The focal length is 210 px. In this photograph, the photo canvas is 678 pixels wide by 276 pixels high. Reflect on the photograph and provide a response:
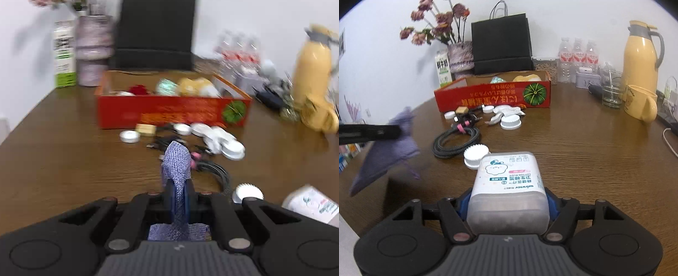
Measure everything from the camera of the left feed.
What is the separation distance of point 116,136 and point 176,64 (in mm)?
386

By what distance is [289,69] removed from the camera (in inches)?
32.36

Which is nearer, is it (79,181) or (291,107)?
(79,181)

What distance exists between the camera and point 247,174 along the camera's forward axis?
30.9 centimetres

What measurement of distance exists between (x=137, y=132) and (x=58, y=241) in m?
0.330

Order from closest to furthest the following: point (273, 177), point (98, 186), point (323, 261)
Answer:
point (323, 261) → point (98, 186) → point (273, 177)

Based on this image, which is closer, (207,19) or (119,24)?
(119,24)

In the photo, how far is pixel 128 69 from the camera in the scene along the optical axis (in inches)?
25.46

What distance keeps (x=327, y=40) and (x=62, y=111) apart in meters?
0.842

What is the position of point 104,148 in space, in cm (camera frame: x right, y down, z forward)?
(-11.3, 1.9, 34.7)

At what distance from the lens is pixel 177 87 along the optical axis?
51.8 cm

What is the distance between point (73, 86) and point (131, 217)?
2.249 ft

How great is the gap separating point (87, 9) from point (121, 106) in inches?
16.07

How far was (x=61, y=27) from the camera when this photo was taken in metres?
0.554

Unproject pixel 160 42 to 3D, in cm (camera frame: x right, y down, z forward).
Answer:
(-3.1, -30.8, 61.6)

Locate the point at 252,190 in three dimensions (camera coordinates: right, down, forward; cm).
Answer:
(11.0, 7.1, 25.4)

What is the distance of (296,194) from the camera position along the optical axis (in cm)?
21.3

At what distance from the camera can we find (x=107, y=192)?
0.261 meters

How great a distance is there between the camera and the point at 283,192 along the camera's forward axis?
27.4cm

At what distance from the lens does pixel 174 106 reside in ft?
1.320

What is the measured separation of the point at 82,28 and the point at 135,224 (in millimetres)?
665

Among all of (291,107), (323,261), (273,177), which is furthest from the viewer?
(291,107)

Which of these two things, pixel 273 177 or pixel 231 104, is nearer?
pixel 273 177
